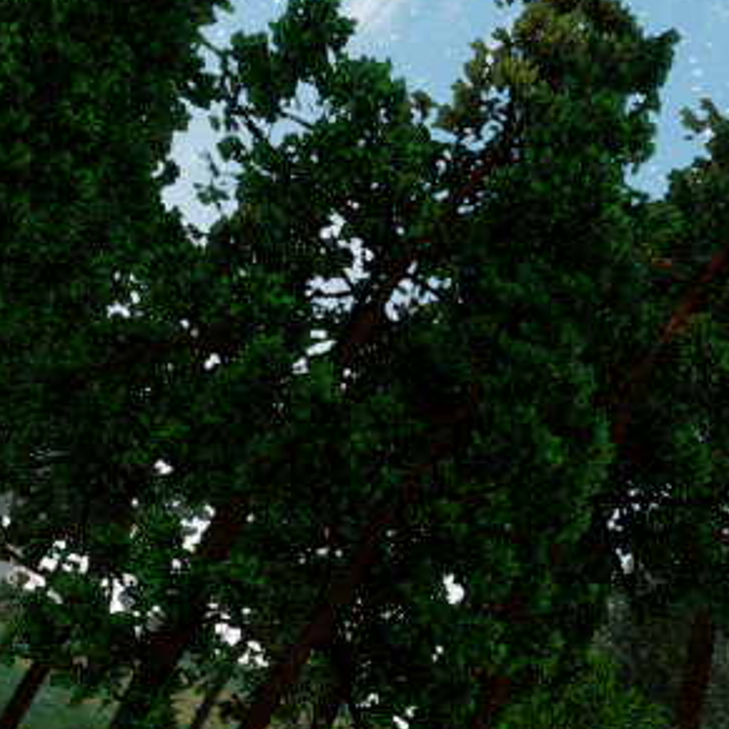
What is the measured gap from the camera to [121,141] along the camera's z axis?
57.7ft

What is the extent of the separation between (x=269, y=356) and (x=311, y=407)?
1.17 m

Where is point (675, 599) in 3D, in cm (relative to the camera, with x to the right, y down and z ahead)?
(1081, 817, 2617)

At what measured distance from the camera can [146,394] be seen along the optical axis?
2048 centimetres

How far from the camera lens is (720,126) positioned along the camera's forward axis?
101 ft

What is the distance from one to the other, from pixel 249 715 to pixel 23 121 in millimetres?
11138

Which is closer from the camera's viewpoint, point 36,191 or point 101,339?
point 36,191

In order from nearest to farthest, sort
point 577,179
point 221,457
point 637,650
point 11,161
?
point 11,161, point 221,457, point 577,179, point 637,650

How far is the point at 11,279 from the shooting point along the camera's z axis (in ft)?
50.5

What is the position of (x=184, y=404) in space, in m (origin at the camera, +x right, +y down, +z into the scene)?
(-4.47, 1.12, 20.78)

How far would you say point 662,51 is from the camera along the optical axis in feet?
93.2

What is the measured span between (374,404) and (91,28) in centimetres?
974

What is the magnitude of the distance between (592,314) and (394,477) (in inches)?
307

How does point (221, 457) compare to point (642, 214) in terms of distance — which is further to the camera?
point (642, 214)

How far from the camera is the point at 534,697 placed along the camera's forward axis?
24.5 m

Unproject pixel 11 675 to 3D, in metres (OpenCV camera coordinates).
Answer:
(-27.39, 24.51, 62.69)

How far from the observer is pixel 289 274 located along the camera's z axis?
2383 cm

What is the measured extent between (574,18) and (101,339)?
1720 centimetres

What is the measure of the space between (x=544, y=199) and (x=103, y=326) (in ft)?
36.0

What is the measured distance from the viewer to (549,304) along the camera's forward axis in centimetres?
1968

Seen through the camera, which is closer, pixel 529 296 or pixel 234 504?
pixel 234 504

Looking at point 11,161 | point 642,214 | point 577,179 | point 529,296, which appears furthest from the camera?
point 642,214

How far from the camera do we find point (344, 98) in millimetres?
19054
